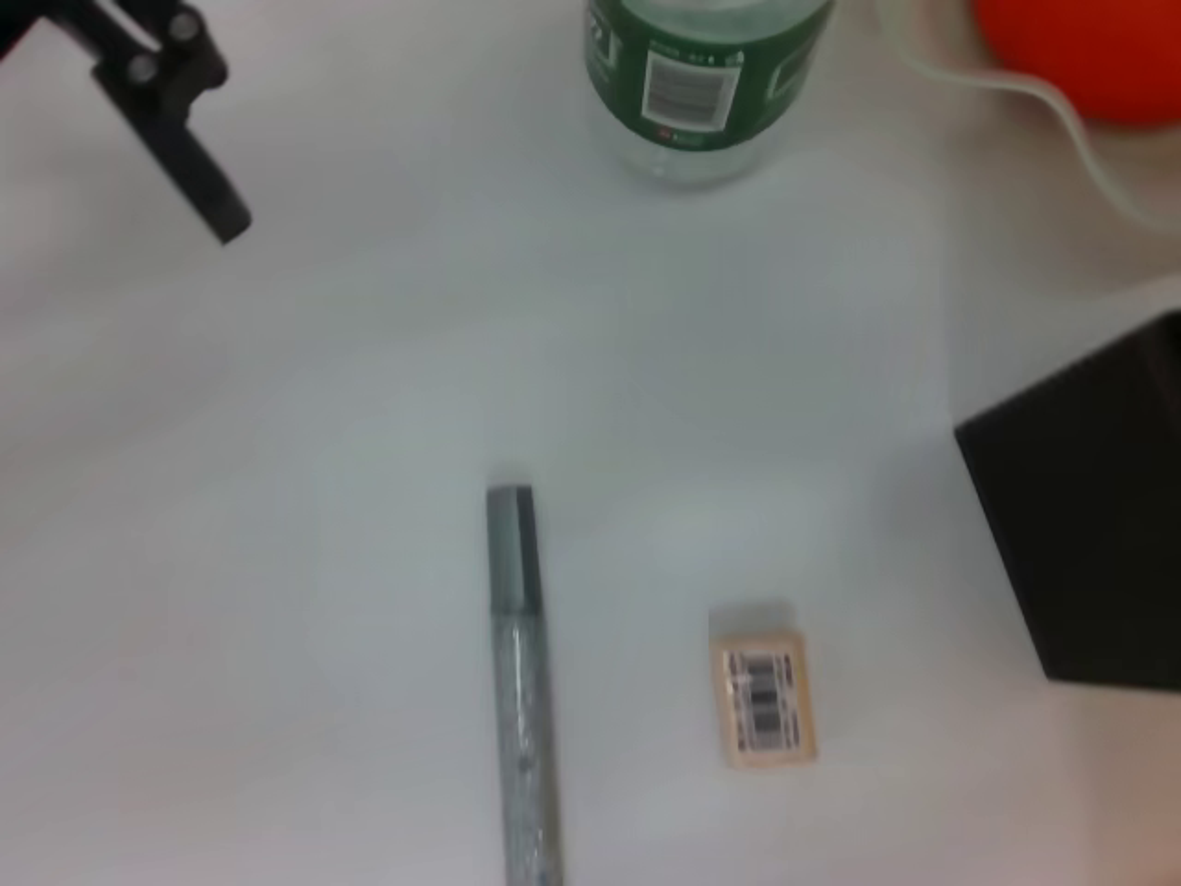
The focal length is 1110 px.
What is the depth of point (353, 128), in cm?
31.7
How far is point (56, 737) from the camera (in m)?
0.288
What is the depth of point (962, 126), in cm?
31.9
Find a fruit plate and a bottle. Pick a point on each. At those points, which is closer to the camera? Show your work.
Fruit plate: pixel (1133, 165), depth ≈ 31.6 cm
Bottle: pixel (694, 78), depth ≈ 25.1 cm
Depths: 25.1 < 31.6
Closer: bottle
